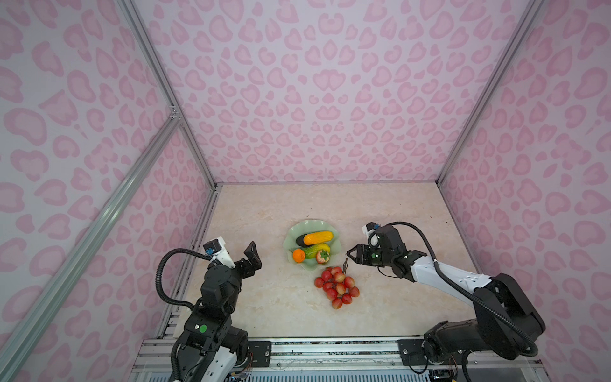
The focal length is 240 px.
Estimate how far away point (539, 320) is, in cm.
44.2
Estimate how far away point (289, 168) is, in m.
1.206
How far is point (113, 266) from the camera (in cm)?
67.5
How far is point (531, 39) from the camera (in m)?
0.745
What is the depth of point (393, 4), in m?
0.733
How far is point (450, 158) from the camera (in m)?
1.143
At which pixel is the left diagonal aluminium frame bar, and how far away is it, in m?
(173, 121), 0.904 m
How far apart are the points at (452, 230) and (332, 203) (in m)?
0.549
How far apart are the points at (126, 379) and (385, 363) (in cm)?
77.9
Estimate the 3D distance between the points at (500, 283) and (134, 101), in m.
1.098
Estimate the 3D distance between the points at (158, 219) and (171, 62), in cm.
55.5
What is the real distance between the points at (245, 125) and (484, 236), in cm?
109.5
